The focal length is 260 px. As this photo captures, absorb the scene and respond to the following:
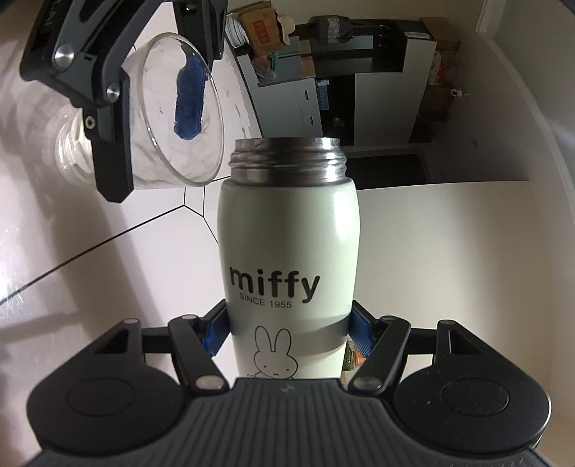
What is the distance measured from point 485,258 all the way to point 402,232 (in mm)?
558

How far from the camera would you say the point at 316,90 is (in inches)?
85.87

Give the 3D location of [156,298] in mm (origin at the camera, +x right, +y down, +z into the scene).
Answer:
(-118, 56, 212)

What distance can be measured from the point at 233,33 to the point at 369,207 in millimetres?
1607

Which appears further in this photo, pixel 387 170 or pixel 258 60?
pixel 387 170

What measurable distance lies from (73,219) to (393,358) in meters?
0.189

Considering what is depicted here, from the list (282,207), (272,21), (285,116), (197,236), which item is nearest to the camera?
(282,207)

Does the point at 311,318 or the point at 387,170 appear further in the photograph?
the point at 387,170

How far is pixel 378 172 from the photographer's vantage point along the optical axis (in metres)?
3.063

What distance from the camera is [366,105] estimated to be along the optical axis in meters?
2.363

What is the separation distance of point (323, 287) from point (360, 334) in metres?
0.031

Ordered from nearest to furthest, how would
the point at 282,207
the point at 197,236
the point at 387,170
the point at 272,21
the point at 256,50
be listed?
the point at 282,207
the point at 197,236
the point at 272,21
the point at 256,50
the point at 387,170

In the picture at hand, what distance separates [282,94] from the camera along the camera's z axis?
7.145 feet

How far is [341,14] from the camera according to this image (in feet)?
5.292

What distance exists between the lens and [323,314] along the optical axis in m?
0.092

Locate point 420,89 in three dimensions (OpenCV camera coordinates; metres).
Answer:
(1.260, -1.401, 2.027)

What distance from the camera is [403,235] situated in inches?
54.00

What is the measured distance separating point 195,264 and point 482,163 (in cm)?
263.8

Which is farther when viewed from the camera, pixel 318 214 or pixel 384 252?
pixel 384 252

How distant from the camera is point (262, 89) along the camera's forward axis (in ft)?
6.917

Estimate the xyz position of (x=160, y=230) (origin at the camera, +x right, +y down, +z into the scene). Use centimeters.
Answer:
(-12.1, -0.5, 23.0)

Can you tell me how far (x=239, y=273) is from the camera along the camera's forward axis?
0.297 feet

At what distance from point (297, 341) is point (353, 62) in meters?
2.544
